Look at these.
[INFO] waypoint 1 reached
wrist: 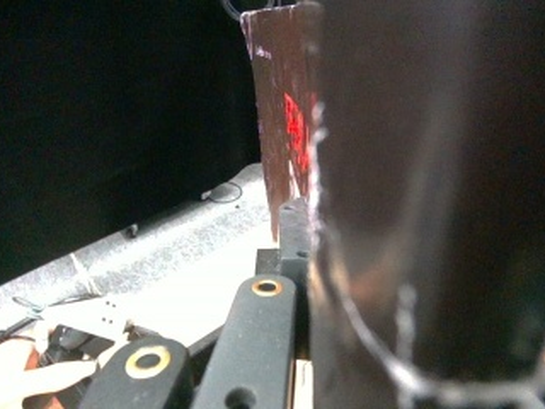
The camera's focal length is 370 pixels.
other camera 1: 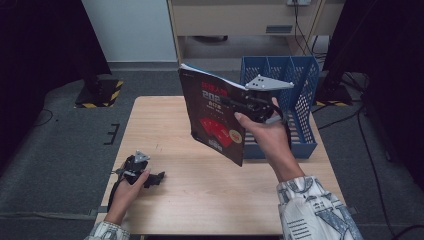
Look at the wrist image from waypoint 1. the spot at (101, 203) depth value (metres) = 1.43
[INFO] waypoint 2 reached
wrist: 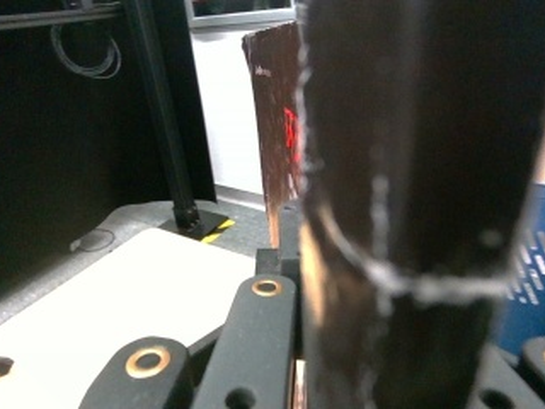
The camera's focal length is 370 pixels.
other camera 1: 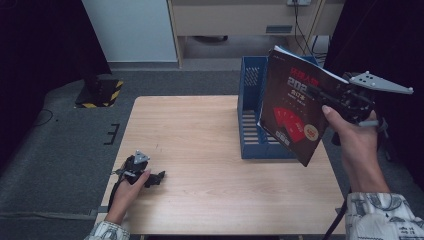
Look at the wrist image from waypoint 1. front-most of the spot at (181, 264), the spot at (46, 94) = spot at (46, 94)
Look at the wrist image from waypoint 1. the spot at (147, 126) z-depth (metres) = 1.42
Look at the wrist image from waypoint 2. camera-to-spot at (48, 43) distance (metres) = 1.41
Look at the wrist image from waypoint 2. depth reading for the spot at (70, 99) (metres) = 1.53
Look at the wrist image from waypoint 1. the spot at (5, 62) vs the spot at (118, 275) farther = spot at (118, 275)
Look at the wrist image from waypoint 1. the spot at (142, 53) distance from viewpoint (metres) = 1.30
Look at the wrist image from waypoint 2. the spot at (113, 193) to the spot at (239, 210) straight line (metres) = 0.66
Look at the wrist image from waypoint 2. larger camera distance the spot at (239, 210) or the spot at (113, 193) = spot at (239, 210)
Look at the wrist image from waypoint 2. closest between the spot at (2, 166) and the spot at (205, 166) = spot at (2, 166)
